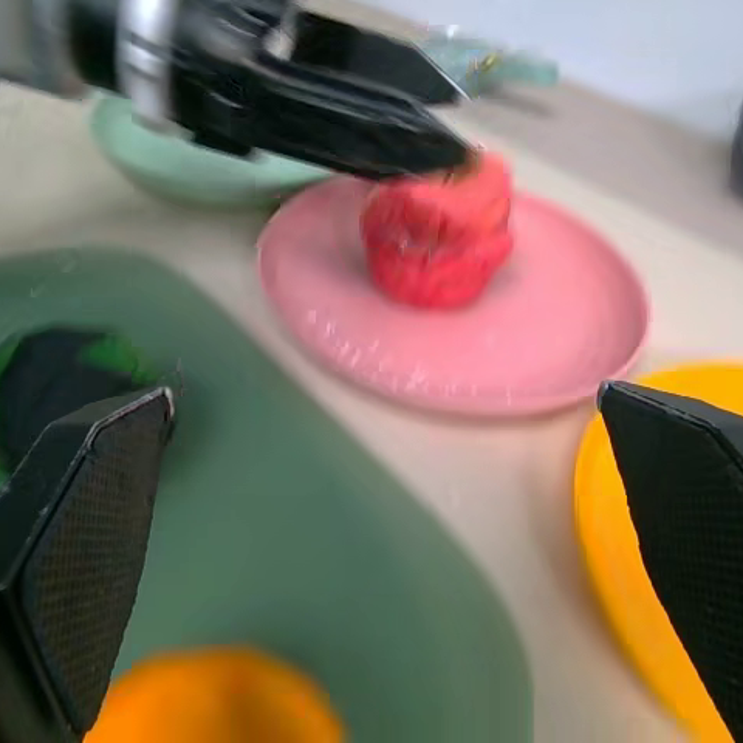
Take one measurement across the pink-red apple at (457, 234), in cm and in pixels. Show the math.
True size ~ 7.1 cm
Opposite edges: (367, 262), (510, 219)
Apparent size = sqrt((510 - 367)**2 + (262 - 219)**2) = 149 px
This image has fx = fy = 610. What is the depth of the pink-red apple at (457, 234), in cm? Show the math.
Depth = focal length * true size / apparent size = 610 * 7.1 / 149 = 29.1 cm
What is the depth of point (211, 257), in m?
0.332
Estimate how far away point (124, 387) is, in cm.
19.5
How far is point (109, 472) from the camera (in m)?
0.075
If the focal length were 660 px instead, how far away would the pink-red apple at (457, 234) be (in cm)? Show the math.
Depth = focal length * true size / apparent size = 660 * 7.1 / 149 = 31.4 cm
